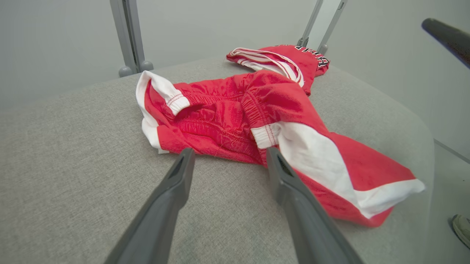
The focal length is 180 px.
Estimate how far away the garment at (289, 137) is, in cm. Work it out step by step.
True size ≈ 34.5 cm
Opposite edges: (138, 81), (424, 187)
Apparent size = sqrt((424 - 138)^2 + (187 - 81)^2) = 305 px
Depth = focal length * true size / apparent size = 180 * 34.5 / 305 = 20.4 cm
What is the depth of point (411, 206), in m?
0.216
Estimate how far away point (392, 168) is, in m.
0.207
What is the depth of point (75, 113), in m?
0.221
